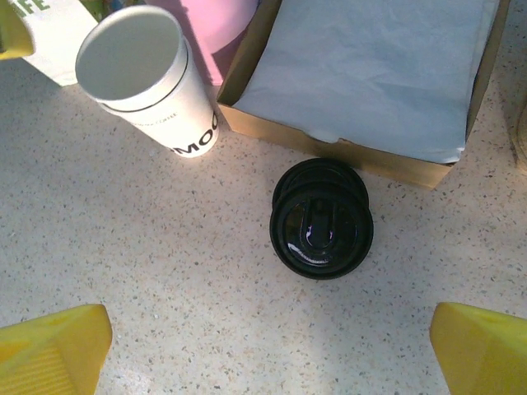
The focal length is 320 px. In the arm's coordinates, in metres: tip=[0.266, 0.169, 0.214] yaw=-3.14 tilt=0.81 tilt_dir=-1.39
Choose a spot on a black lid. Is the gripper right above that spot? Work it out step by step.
Black lid: at (321, 230)
Spot straight below the gripper: (309, 314)
Gap right in the image ≈ 0.014 m
Gap up in the image ≈ 0.066 m
Image right, in the arm's axes = (cos(yaw), sin(yaw)) = (cos(-3.14), sin(-3.14)) = (-1.000, -0.002)
Image up, in the arm's axes = (-sin(yaw), cos(yaw)) = (0.002, -1.000)
Move = gap right × image right + gap up × image up = 0.014 × (-1.000, -0.002) + 0.066 × (0.002, -1.000) = (-0.014, -0.066) m
Goal = tip + move = (0.266, 0.169) + (-0.014, -0.066) = (0.252, 0.103) m
Length of the move = √((-0.014)² + (-0.066)²) = 0.067 m
Lined up (within 0.02 m)? 0.067 ≥ 0.02, so no
